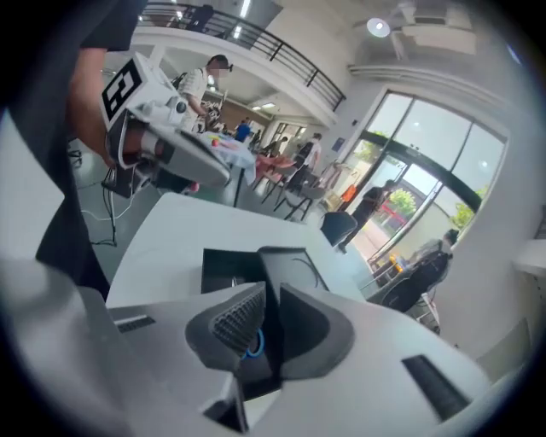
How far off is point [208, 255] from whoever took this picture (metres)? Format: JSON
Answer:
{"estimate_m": 0.24}
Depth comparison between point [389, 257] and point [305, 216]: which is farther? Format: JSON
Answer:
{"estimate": "point [389, 257]"}
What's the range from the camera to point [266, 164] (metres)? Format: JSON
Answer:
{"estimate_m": 2.43}
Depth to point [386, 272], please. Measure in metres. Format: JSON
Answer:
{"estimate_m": 1.59}
